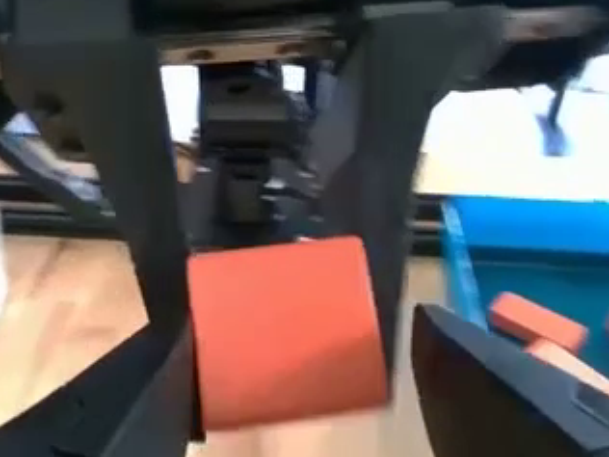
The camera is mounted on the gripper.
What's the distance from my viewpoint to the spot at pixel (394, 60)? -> 12.4cm
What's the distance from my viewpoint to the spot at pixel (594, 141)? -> 245.0cm
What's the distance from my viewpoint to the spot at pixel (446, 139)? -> 75.7cm
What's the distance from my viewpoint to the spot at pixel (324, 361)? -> 10.5cm
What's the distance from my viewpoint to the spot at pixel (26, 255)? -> 54.9cm
